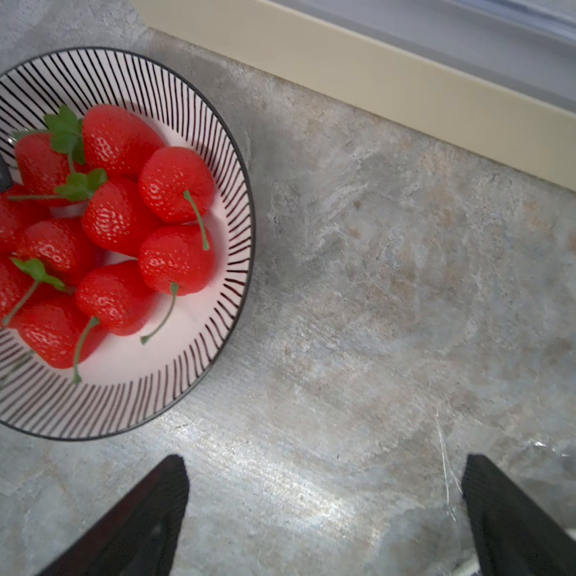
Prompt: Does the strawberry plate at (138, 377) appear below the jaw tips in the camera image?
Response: no

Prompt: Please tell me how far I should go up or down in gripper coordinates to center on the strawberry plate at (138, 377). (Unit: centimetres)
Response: down by 4.9 cm

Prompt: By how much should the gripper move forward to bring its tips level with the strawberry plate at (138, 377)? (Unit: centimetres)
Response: about 9.4 cm

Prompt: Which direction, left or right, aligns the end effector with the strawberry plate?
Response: left

